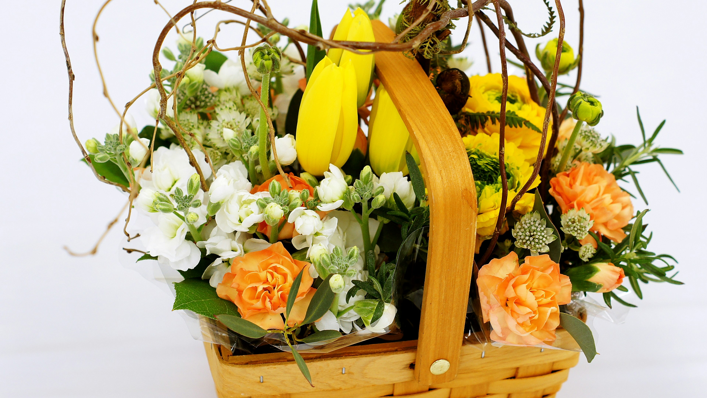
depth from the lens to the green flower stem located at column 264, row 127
36.6 cm
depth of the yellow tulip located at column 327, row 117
37.3 cm
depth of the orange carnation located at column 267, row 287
35.4 cm
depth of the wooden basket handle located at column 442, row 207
33.1 cm
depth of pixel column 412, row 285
41.9 cm
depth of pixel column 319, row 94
36.7 cm
